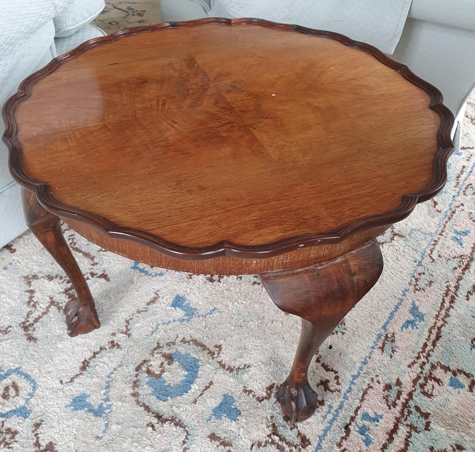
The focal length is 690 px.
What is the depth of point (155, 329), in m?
1.479
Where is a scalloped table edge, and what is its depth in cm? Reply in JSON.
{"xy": [228, 247], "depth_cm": 100.2}
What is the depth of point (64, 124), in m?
1.200
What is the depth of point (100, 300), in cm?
154.4
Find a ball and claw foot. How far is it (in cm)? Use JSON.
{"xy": [297, 400], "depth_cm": 129.3}
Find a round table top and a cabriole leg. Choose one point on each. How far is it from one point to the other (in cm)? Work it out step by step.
Round table top: at (226, 138), depth ≈ 117.8 cm
Cabriole leg: at (319, 312), depth ≈ 112.3 cm
Offset in the image plane ≈ 32.7 cm
Depth offset = 117.8 - 112.3 = 5.5 cm
Total distance = sqrt(offset in the image plane^2 + depth offset^2) = sqrt(32.7^2 + 5.5^2) = 33.2 cm
